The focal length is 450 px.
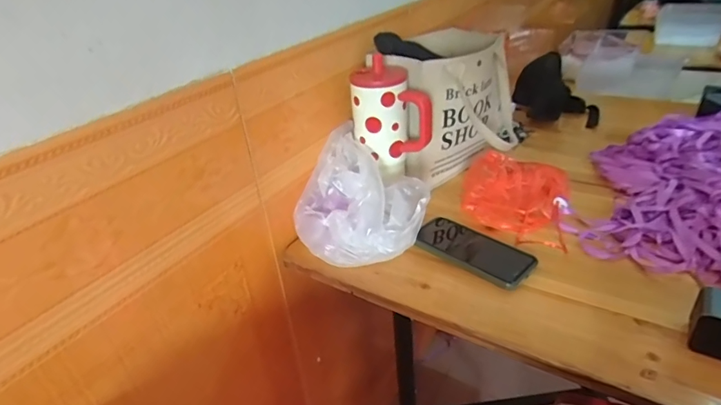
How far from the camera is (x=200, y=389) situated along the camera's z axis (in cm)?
61.1

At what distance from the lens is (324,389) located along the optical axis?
892 mm

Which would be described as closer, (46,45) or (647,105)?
(46,45)

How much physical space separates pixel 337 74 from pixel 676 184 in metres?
0.535

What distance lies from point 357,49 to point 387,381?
738 millimetres

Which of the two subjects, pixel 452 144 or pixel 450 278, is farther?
pixel 452 144

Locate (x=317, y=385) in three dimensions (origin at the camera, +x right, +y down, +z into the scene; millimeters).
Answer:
(-83, 355, 878)

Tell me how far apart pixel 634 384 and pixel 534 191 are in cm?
34.6

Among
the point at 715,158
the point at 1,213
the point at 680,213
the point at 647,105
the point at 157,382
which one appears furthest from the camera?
the point at 647,105

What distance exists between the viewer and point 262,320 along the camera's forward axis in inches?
27.15

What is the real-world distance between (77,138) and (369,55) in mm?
473

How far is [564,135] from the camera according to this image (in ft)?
3.036

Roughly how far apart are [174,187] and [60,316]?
16.4cm

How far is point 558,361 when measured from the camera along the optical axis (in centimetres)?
47.5

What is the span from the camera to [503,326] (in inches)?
20.45

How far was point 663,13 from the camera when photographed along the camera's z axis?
7.185 ft

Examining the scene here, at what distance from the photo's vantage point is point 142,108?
1.497 ft

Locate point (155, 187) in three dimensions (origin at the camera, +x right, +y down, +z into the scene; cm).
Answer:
(-22.0, -1.6, 48.2)

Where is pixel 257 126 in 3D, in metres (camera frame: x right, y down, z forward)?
(-0.137, -0.101, 0.600)

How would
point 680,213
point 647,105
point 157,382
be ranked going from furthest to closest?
1. point 647,105
2. point 680,213
3. point 157,382

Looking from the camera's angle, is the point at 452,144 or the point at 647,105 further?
the point at 647,105

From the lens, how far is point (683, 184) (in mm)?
672

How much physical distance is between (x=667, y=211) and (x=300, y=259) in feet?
1.740
